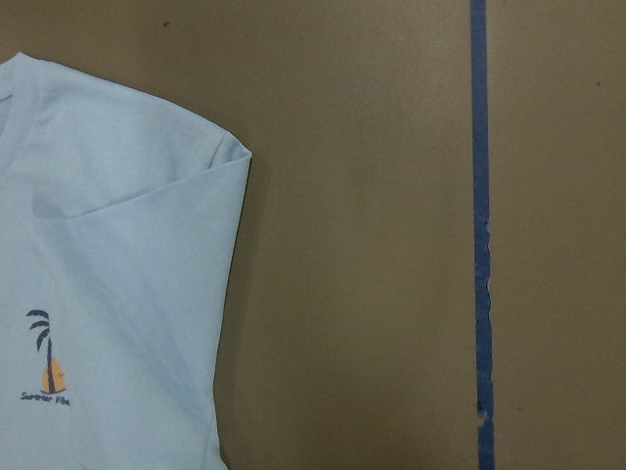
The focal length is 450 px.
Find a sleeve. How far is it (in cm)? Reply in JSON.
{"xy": [140, 264], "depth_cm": 31.5}
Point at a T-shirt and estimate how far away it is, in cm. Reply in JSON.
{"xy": [122, 185], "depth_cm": 31.9}
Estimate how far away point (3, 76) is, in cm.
32.9
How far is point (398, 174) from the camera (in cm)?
30.2
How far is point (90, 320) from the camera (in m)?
0.312
